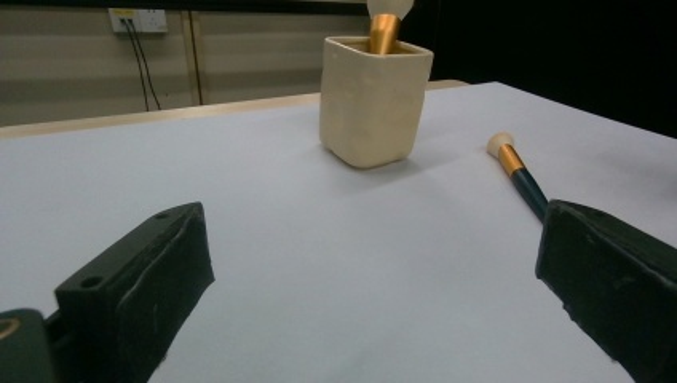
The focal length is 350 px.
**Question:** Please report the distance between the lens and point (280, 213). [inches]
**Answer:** about 10.6 inches

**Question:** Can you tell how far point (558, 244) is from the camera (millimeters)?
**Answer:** about 84 millimeters

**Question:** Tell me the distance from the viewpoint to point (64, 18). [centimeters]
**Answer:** about 108.0 centimeters

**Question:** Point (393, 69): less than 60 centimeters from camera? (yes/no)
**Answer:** yes

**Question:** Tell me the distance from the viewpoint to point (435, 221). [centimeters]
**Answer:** about 28.1 centimeters

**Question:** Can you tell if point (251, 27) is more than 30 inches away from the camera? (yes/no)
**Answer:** yes

